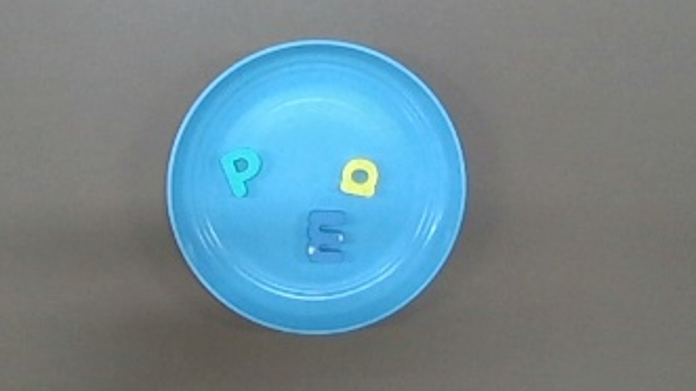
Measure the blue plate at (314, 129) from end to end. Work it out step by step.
True size ≈ 19.7 cm
Endpoints: (212, 292), (422, 82)
Apparent size = √((422 − 212)² + (292 − 82)²) = 297 px
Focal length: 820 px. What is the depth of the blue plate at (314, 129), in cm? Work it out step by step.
Distance from the camera = focal length × true size ÷ apparent size = 820 × 19.7 ÷ 297 = 54.4 cm
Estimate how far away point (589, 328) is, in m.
0.58
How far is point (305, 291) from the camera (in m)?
0.56
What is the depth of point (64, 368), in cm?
56.6
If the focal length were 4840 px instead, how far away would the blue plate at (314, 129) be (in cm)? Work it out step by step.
Distance from the camera = focal length × true size ÷ apparent size = 4840 × 19.7 ÷ 297 = 321.0 cm
